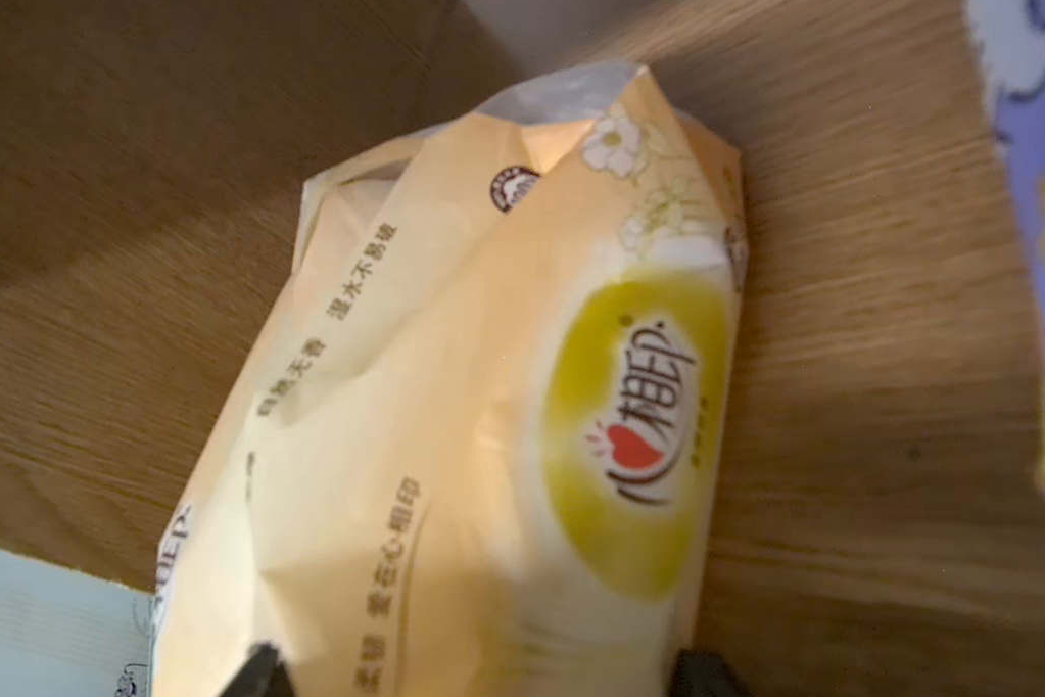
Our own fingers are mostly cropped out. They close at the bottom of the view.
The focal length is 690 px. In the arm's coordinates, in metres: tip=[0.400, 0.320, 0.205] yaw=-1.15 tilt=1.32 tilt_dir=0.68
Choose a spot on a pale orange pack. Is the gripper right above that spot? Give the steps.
Pale orange pack: pixel (470, 376)
Where the gripper would land: (469, 688)
Offset right in the image ≈ 0.019 m
Offset up in the image ≈ 0.030 m
Image right, in the arm's axes = (cos(yaw), sin(yaw)) = (cos(-1.15), sin(-1.15)) = (0.408, -0.913)
Image up, in the arm's axes = (-sin(yaw), cos(yaw)) = (0.913, 0.408)
Move = offset right × image right + offset up × image up = 0.019 × (0.408, -0.913) + 0.030 × (0.913, 0.408) = (0.035, -0.005) m
Target = tip + move = (0.400, 0.320) + (0.035, -0.005) = (0.435, 0.315) m
Length of the move = √(0.035² + (-0.005)²) = 0.035 m
Lined up (within 0.02 m)? 0.035 ≥ 0.02, so no
